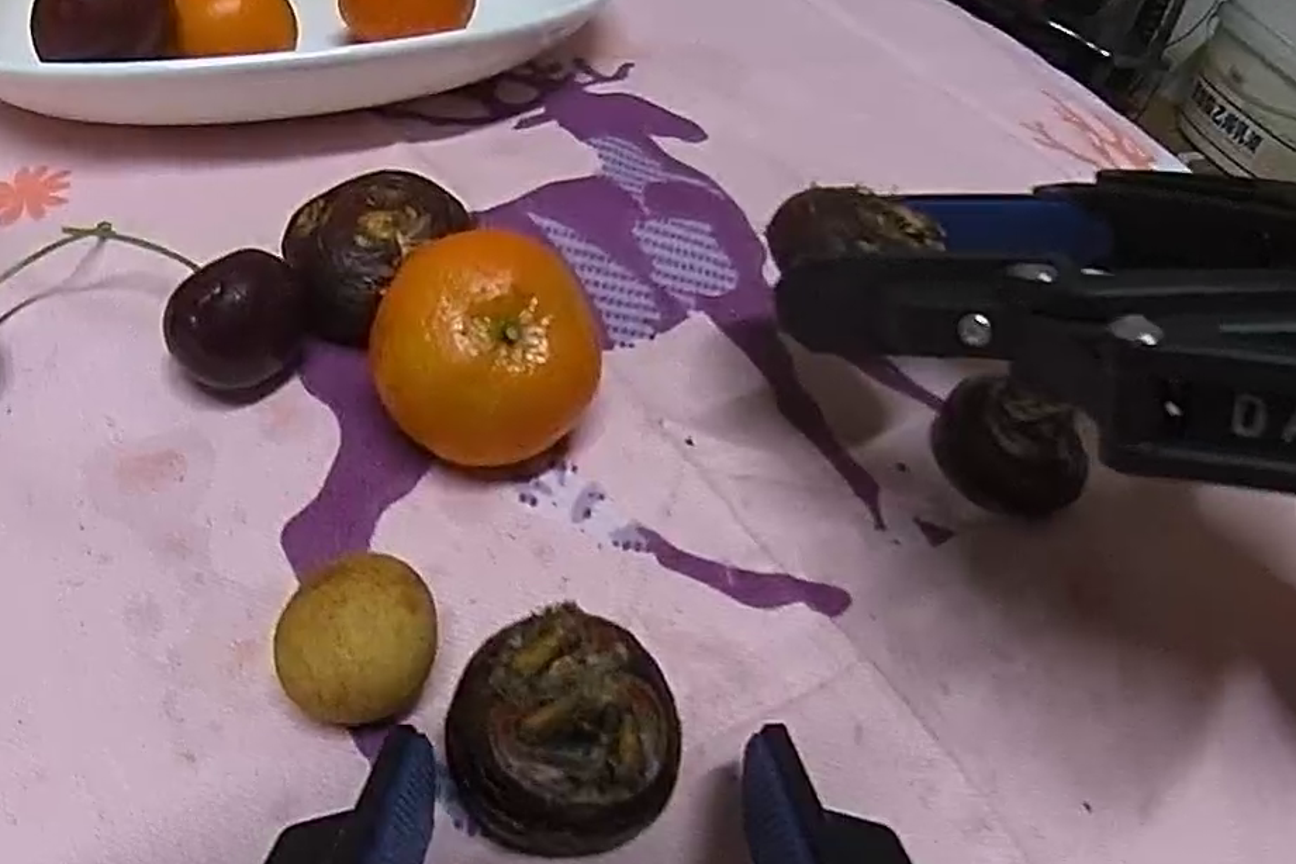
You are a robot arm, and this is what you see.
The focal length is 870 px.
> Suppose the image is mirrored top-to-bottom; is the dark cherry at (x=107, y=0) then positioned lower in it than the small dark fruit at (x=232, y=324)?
yes
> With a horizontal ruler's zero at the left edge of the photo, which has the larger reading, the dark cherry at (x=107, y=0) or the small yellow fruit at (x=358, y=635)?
the small yellow fruit
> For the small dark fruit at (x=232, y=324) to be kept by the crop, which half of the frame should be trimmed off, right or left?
right
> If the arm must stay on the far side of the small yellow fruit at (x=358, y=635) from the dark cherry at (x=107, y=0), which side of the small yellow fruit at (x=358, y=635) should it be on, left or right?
right
